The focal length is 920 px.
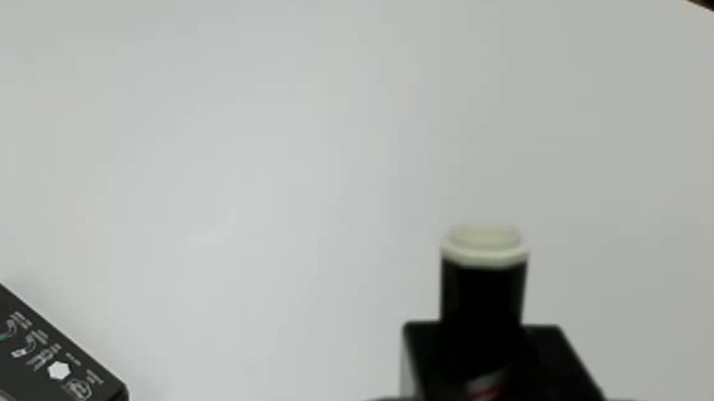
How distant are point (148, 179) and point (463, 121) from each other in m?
0.212

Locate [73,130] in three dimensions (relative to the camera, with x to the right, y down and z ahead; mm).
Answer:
(-156, -38, 506)

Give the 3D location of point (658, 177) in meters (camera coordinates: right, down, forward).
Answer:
(0.196, -0.014, 0.615)

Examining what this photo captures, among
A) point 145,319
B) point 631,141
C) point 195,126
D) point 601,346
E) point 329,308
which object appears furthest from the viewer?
point 631,141

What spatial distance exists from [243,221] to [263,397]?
0.109m

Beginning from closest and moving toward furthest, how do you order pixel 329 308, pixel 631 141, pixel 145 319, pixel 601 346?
pixel 145 319 < pixel 329 308 < pixel 601 346 < pixel 631 141

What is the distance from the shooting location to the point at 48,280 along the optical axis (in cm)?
43.5

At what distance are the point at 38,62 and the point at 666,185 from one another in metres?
0.399

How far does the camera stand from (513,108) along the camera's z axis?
0.625 metres

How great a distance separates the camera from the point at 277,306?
1.510 feet

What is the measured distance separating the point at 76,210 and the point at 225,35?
0.180 m

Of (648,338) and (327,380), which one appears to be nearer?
(327,380)

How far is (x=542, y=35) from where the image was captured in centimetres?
69.4

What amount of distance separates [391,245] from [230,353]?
0.120 m

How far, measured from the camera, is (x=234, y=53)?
0.588 metres

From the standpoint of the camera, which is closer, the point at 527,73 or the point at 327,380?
the point at 327,380

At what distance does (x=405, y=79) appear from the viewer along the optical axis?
61.5 cm

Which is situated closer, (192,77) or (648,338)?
(648,338)

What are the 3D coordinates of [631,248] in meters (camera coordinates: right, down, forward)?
(0.164, 0.029, 0.560)

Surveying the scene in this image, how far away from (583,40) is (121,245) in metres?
0.401

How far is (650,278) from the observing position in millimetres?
546

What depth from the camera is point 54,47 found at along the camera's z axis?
54.8 centimetres

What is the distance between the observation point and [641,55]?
711mm
